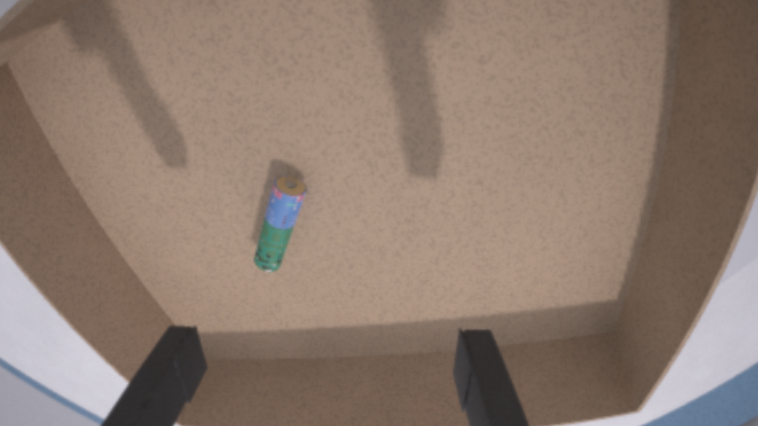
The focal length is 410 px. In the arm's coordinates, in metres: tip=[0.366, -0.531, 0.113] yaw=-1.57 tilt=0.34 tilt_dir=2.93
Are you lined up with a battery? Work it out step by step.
Battery: at (278, 222)
Where the gripper would land: (346, 230)
Gap right in the picture ≈ -0.028 m
Gap up in the picture ≈ 0.015 m
Picture right, in the arm's axes = (cos(yaw), sin(yaw)) = (cos(-1.57), sin(-1.57)) = (0.001, -1.000)
Picture up, in the arm's axes = (-sin(yaw), cos(yaw)) = (1.000, 0.001)
Move = gap right × picture right + gap up × picture up = -0.028 × (0.001, -1.000) + 0.015 × (1.000, 0.001) = (0.015, 0.028) m
New position = tip + move = (0.366, -0.531) + (0.015, 0.028) = (0.381, -0.503) m
Distance to move = √(0.015² + 0.028²) = 0.032 m
Lined up (within 0.02 m)? 0.032 ≥ 0.02, so no
